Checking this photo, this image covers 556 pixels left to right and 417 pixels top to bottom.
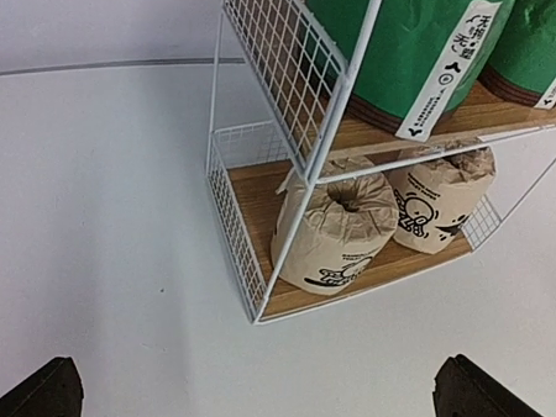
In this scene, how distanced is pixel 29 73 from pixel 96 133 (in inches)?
7.42

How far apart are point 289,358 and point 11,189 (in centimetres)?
38.4

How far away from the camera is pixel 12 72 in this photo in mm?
582

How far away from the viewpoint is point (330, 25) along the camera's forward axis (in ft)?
0.704

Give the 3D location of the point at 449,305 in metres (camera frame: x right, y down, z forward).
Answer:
(0.205, 0.118, 0.470)

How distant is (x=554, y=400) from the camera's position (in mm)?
416

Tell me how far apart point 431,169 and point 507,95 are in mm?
124

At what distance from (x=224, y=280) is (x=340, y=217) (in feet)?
0.518

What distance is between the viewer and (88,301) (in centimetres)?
40.1

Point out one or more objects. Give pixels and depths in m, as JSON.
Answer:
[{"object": "beige rolls", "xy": [340, 235], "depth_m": 0.346}, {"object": "green rolls", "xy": [408, 6], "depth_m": 0.174}]

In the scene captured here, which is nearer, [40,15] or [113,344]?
[113,344]

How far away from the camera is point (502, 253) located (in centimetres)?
52.5

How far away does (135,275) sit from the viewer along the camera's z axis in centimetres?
42.7

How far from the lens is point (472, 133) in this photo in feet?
0.873

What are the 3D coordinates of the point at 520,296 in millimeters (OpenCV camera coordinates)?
(323, 123, 492)

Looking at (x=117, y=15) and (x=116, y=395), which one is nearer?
(x=116, y=395)

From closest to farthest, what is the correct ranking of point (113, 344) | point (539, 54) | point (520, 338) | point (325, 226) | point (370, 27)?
point (370, 27)
point (539, 54)
point (325, 226)
point (113, 344)
point (520, 338)

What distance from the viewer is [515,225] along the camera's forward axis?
0.558m
